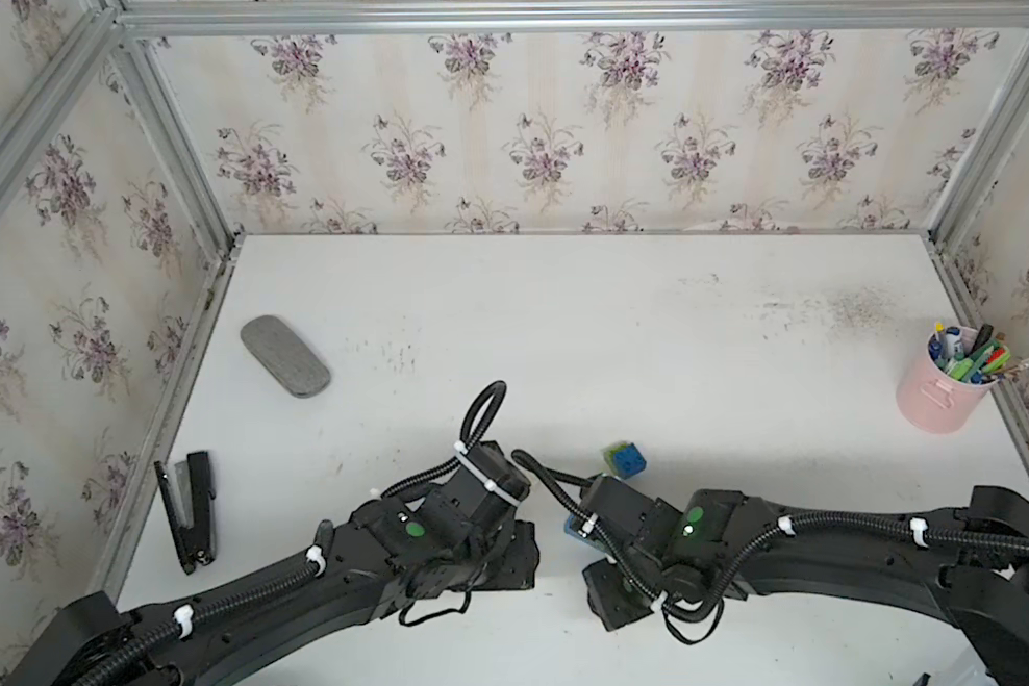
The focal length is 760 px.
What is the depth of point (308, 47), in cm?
101.5
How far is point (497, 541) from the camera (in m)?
0.661
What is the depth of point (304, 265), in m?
1.220
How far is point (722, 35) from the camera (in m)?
1.022
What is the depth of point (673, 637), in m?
0.713
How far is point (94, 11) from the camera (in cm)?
91.5
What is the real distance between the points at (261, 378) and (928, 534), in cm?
85.0
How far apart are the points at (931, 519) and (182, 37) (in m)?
1.014
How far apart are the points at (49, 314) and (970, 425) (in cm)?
113.7
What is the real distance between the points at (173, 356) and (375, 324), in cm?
30.2
